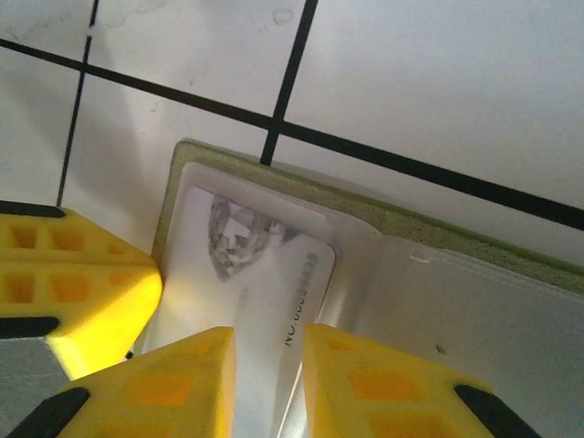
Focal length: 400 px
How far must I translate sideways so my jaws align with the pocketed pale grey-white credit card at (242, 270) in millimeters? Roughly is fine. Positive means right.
-7
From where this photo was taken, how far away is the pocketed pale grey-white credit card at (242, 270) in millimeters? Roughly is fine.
114
